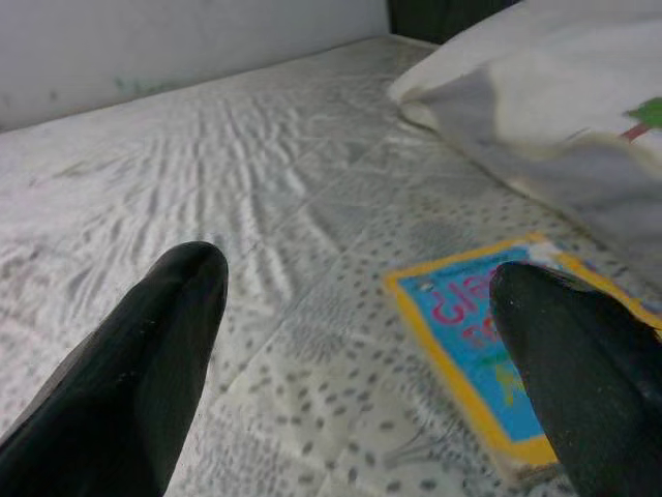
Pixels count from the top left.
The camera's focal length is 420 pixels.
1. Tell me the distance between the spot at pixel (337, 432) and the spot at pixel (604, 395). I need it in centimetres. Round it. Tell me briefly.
The distance is about 22 cm.
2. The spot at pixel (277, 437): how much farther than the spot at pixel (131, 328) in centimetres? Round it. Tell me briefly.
Around 20 cm deeper.
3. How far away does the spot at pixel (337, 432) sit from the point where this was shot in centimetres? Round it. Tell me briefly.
That's 26 cm.
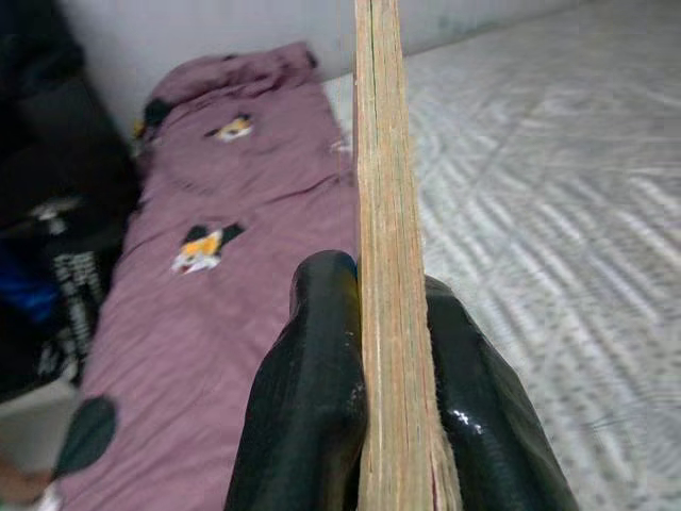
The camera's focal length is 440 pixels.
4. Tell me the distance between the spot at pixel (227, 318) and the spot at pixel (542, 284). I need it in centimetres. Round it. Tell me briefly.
The distance is about 39 cm.
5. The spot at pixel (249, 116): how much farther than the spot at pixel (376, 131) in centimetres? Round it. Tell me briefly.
Around 95 cm deeper.
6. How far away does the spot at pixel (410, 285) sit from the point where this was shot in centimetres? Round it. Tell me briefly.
That's 7 cm.
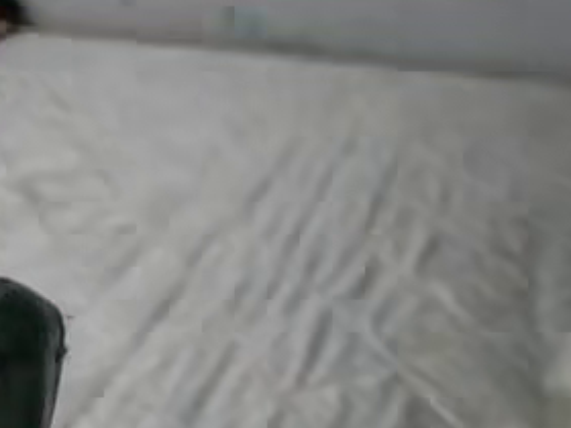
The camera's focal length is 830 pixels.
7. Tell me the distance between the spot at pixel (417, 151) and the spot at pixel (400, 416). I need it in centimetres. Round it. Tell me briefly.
The distance is about 47 cm.
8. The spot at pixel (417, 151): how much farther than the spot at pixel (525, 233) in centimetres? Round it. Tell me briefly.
Around 17 cm deeper.
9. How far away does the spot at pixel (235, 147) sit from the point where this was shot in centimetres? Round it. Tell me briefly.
That's 103 cm.
